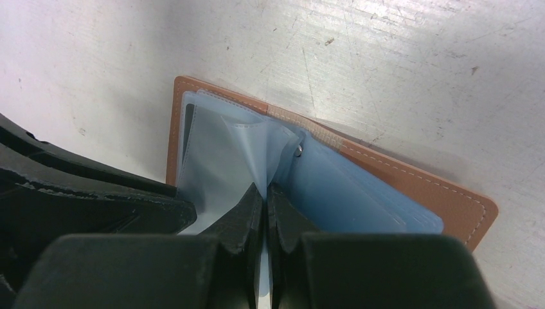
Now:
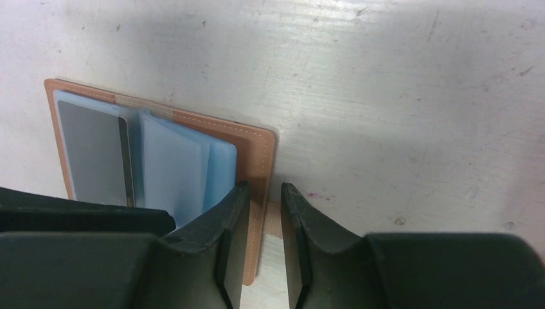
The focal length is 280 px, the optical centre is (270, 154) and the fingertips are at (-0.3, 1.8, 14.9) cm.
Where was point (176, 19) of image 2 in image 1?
[430, 53]
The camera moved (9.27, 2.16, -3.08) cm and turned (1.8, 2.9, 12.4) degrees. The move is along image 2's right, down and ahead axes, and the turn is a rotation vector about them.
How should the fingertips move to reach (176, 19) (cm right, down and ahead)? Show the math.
Same point in image 1: (430, 53)
Lens distortion: small
With the camera's turn undone = (430, 53) rotated by (-1.8, -2.9, -12.4) degrees = (387, 36)
Disparity in x = 387 - 176 = 211 px
Pixels from centre = 387 - 270 = 117 px
Depth = (focal length * move right - pixels from centre * move ahead) / disparity = (280 * 9.27 - 117 * (-3.08)) / 211 = (2595.6 - (-360.36)) / 211 = 2955.96 / 211 = 14.0 cm
Right of the camera = (x - centre x) * depth / focal length = (176 - 270) * 14.0 / 280 = -4.7 cm
Down from the camera = (y - centre y) * depth / focal length = (19 - 154) * 14.0 / 280 = -6.8 cm
Offset = (right, down, depth) - fingertips = (-4.7, -6.8, 14.0) - (-0.3, 1.8, 14.9) = (-4.4, -8.6, -0.9) cm
Between the fingers? no
